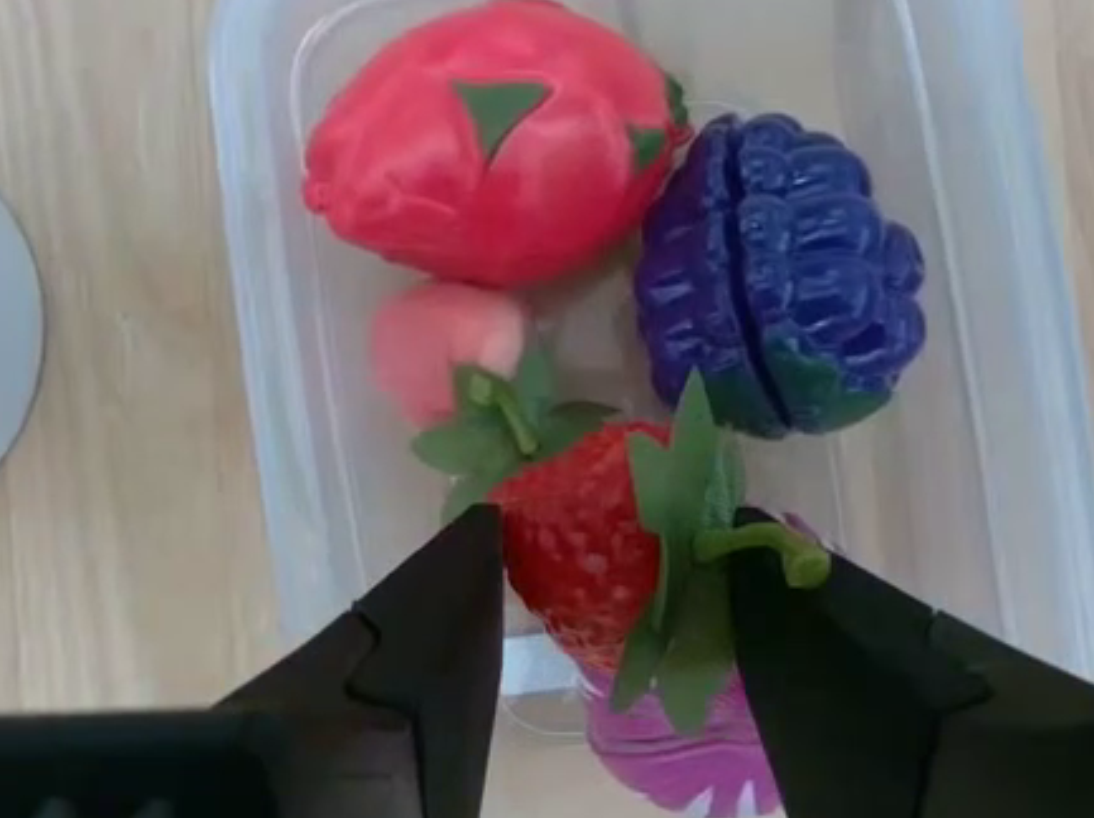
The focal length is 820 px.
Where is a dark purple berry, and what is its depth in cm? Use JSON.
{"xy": [776, 273], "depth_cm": 13.0}
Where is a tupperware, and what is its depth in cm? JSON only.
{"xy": [1021, 326], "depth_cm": 17.6}
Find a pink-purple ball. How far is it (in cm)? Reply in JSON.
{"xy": [673, 763], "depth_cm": 12.1}
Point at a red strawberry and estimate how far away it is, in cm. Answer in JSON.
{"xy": [595, 541], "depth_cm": 10.3}
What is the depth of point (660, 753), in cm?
12.0
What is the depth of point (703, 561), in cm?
10.1
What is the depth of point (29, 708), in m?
0.176
